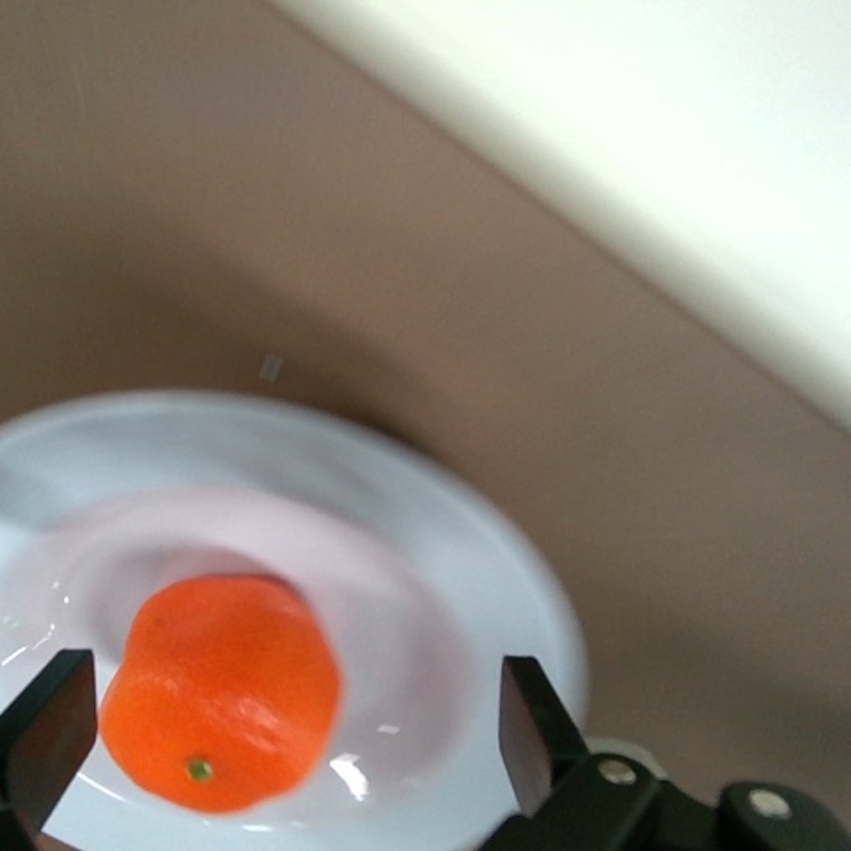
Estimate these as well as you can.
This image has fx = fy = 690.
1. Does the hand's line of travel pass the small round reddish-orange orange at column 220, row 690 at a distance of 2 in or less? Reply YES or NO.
YES
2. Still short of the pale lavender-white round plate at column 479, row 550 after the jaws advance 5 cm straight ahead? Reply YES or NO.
NO
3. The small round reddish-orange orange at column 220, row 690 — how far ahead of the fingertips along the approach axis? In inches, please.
1 in
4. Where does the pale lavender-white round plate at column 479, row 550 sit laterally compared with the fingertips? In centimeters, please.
right by 5 cm
